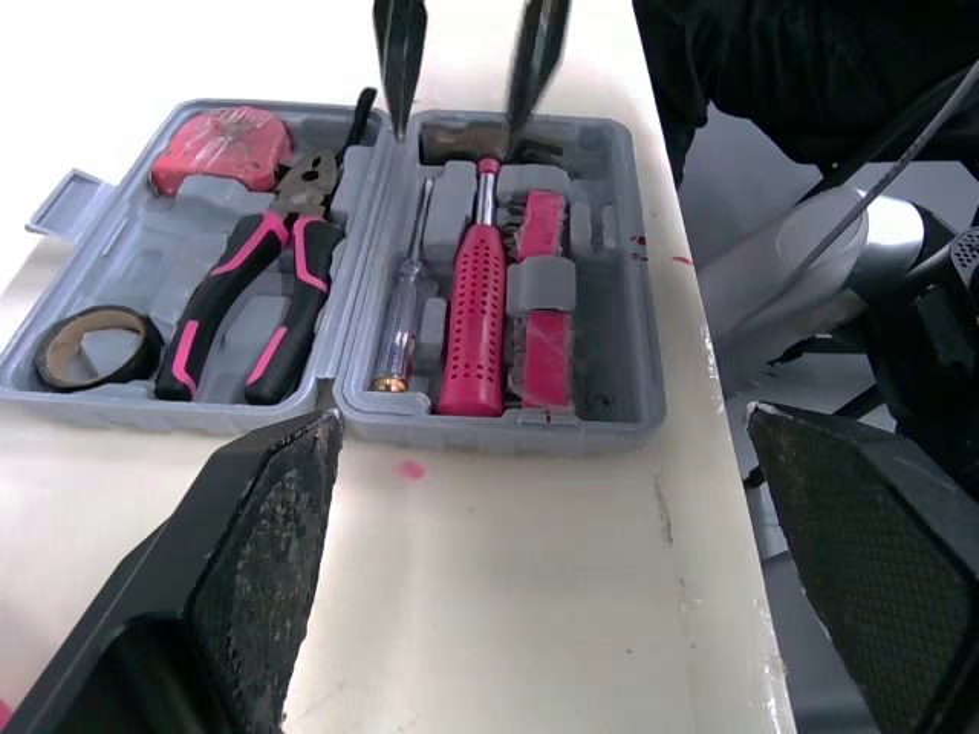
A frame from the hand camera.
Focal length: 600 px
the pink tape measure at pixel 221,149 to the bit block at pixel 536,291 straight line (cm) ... 17.7
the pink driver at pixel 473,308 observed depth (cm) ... 23.6
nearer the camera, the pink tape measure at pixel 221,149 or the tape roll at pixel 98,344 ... tape roll
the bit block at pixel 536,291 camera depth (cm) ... 24.5
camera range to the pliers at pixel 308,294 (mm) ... 238
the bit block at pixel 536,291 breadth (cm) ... 2.8
